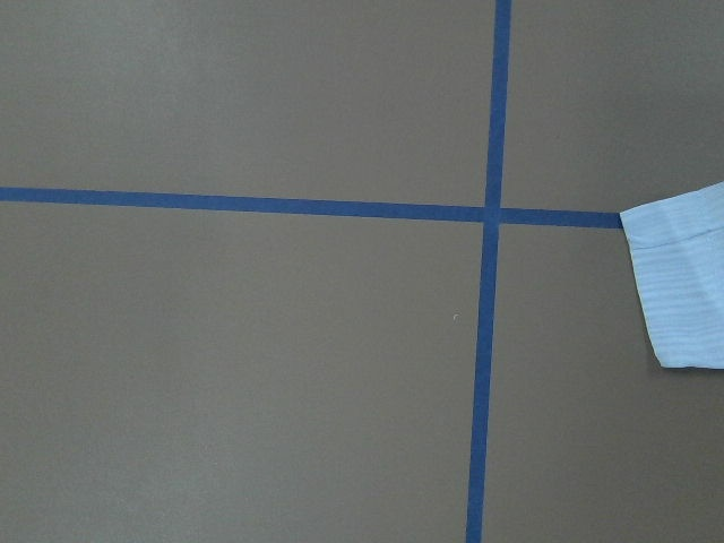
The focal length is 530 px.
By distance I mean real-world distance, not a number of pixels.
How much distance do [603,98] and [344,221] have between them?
181mm

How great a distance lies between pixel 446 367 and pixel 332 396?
0.08 meters

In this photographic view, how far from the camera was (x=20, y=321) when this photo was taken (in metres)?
0.38

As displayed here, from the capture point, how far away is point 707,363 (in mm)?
318

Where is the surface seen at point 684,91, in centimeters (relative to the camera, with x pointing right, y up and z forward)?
(20.1, 11.4, 32.6)

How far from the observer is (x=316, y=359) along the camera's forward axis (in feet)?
1.16

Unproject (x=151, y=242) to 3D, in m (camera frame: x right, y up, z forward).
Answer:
(-0.147, 0.022, 0.366)

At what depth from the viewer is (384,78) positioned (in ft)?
1.14

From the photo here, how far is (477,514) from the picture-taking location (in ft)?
1.12

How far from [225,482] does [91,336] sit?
0.457 ft

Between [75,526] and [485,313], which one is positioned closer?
[485,313]

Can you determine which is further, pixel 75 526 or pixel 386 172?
pixel 75 526

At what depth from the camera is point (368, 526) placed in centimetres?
34.9

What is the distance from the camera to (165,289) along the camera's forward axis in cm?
36.5

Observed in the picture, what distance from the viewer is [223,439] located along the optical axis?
0.36 m

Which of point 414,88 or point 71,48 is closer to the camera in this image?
point 414,88

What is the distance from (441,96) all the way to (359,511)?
27.9 centimetres

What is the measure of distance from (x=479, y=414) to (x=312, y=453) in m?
0.11

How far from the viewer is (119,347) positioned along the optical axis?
1.210 feet

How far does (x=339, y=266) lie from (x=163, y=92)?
173 mm

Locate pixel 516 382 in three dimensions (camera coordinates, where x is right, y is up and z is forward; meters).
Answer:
(0.099, -0.070, 0.338)
